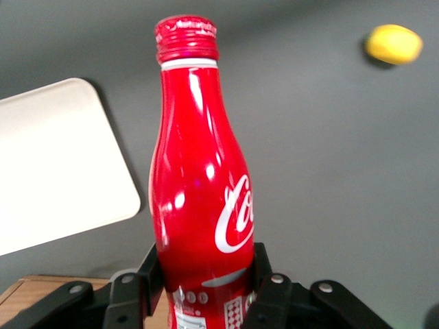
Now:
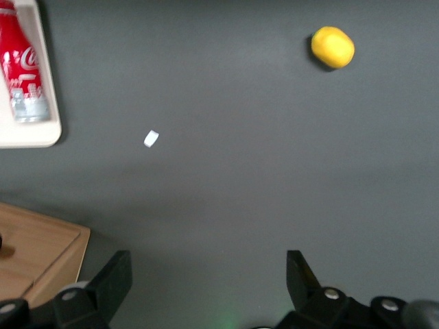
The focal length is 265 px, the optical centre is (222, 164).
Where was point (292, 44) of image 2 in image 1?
[346, 52]
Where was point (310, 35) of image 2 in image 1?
[365, 39]
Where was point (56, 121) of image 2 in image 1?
[131, 190]
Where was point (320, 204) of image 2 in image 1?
[408, 204]
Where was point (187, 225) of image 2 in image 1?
[276, 257]
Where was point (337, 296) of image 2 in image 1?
on the gripper
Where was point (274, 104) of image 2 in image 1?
[340, 117]
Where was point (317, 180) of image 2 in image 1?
[400, 181]
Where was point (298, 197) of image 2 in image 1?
[382, 203]
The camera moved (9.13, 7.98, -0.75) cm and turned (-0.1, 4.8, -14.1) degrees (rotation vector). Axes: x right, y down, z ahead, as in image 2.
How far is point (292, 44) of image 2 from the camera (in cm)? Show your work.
Same point in image 1: (346, 52)
Lens distortion: small
Without the rotation = (346, 52) rotated by (0.1, -4.8, 14.1) degrees = (343, 85)
Disparity in x = 343 - 292 = 51 px
Pixels from centre = 343 - 222 = 121 px
Depth = (focal length * move right - pixels from centre * move ahead) / disparity = (265 * 9.13 - 121 * (-0.75)) / 51 = (2419.45 - (-90.75)) / 51 = 2510.2 / 51 = 49.2 cm
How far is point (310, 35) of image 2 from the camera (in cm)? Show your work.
Same point in image 1: (365, 39)
Lens distortion: small
Without the rotation = (365, 39) rotated by (0.1, -4.8, 14.1) degrees = (362, 78)
Disparity in x = 362 - 310 = 52 px
Pixels from centre = 362 - 222 = 140 px
Depth = (focal length * move right - pixels from centre * move ahead) / disparity = (265 * 9.13 - 140 * (-0.75)) / 52 = (2419.45 - (-105)) / 52 = 2524.45 / 52 = 48.5 cm
